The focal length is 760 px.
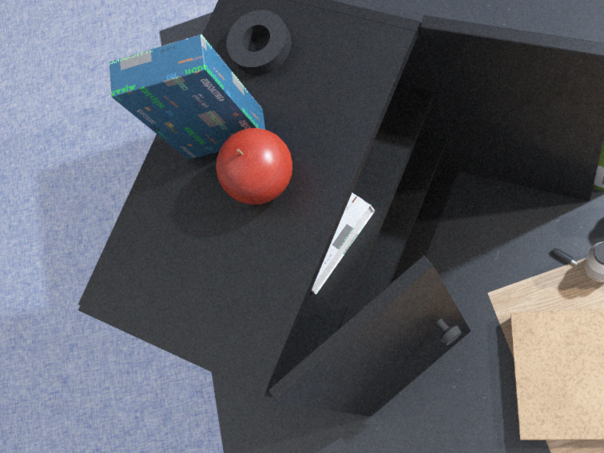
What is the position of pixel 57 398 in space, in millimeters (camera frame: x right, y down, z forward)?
(-723, 509, 2247)

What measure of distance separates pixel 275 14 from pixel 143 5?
1869mm

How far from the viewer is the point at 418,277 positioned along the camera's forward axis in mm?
718

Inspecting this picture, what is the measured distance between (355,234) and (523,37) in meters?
0.291

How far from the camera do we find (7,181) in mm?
2511

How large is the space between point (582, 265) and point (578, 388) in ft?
0.608

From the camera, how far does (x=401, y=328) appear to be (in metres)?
0.831

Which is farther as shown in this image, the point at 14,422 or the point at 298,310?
the point at 14,422

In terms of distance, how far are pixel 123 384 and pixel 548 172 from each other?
151.3 cm

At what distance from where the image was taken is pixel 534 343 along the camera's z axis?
1.072m

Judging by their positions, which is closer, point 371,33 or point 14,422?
point 371,33

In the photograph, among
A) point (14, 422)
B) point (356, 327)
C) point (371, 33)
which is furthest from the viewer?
point (14, 422)

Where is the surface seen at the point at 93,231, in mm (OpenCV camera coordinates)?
(-650, 15, 2366)

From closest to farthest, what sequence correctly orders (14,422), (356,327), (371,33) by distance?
(356,327), (371,33), (14,422)

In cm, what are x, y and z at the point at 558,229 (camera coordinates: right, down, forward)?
(38.4, 0.5, 114.3)

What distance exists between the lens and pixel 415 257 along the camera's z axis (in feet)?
3.876

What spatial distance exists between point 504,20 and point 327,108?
0.597 metres

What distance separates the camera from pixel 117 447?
2153 millimetres

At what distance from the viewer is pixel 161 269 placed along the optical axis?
797 mm

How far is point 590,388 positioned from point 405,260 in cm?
32.3

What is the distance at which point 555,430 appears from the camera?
1.034 metres

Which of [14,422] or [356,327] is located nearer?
[356,327]

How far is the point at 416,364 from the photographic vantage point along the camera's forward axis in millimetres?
1058
